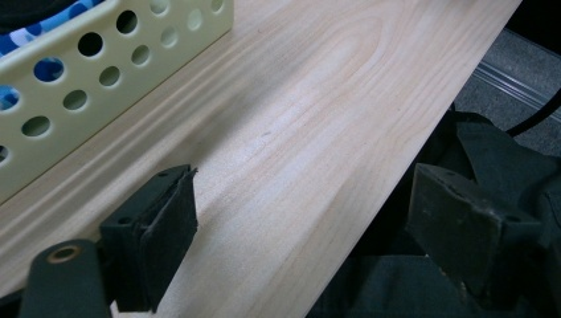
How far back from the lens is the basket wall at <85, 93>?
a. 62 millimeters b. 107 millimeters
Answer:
b
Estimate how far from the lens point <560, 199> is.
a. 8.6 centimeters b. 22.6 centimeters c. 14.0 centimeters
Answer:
b
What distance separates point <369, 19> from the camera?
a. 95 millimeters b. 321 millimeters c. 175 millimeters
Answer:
c
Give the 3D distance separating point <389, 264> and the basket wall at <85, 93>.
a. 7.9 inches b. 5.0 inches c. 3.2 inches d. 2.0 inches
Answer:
a
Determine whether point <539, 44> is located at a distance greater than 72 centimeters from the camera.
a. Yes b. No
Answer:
a
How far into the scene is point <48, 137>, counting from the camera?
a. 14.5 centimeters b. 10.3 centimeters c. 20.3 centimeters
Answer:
b
